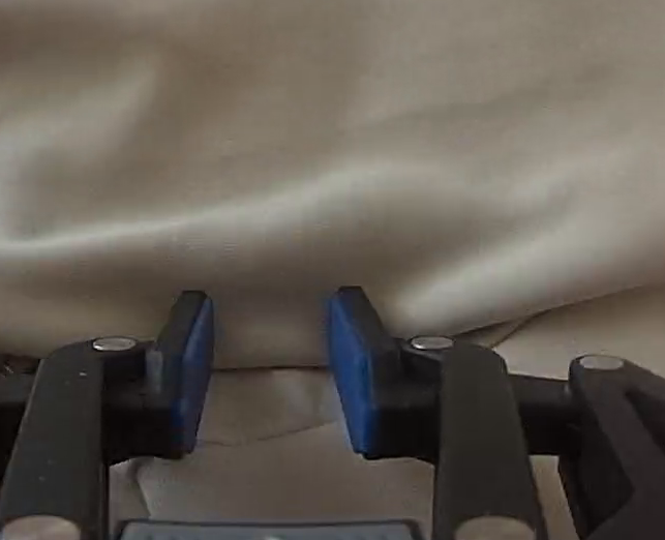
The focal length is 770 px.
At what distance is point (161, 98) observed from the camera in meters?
0.167

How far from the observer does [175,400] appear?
9.2 cm

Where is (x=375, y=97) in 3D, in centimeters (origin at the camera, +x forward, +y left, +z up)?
(16.2, -0.9, 3.6)

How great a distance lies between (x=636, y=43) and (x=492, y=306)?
0.067 m

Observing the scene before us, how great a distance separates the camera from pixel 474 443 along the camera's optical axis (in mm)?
77

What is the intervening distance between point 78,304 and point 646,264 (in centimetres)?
11.9

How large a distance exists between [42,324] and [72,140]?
0.043m

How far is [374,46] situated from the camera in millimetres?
165

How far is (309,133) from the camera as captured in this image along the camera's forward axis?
163 millimetres

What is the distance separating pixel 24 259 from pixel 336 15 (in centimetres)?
8.8

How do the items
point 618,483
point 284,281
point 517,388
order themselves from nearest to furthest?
point 618,483, point 517,388, point 284,281

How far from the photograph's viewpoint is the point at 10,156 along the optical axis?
17.2 cm

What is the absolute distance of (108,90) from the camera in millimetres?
168

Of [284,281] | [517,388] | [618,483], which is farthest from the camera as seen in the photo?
[284,281]

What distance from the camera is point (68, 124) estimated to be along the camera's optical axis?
17.0 cm

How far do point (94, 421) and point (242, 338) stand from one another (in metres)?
0.079

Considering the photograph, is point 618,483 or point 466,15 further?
point 466,15

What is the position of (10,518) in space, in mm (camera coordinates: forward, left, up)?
(61, 27, -23)

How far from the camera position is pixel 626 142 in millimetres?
157

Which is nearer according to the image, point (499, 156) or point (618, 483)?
point (618, 483)

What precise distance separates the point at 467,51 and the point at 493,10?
1.2cm

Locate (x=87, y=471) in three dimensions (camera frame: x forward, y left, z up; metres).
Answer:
(0.069, 0.022, -0.020)
